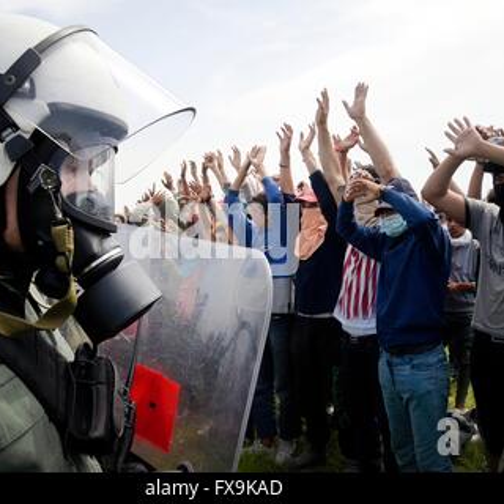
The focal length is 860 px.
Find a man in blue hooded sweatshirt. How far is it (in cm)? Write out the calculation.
Pixel: (407, 317)
Opposite edges: (391, 181), (426, 468)
Size in pixels = sqrt((426 - 391)**2 + (468 - 181)**2) = 289 px
Physical size ~ 132.9 cm
Distance from the camera = focal length * physical size / size in pixels = 860 * 132.9 / 289 = 395.5 cm
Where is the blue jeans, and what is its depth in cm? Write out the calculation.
Pixel: (416, 408)
Opposite edges: (411, 355), (421, 471)
Size in pixels = sqrt((421 - 411)**2 + (471 - 355)**2) = 116 px
Physical size ~ 53.0 cm
Distance from the camera = focal length * physical size / size in pixels = 860 * 53.0 / 116 = 392.9 cm
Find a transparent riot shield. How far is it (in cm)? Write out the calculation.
Pixel: (194, 347)
Opposite edges: (194, 470), (197, 243)
Size in pixels = sqrt((197 - 194)**2 + (470 - 243)**2) = 227 px
Physical size ~ 69.8 cm
Distance from the camera = focal length * physical size / size in pixels = 860 * 69.8 / 227 = 264.4 cm
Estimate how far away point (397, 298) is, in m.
3.984
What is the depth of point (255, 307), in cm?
260.0
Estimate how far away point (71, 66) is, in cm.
247.0
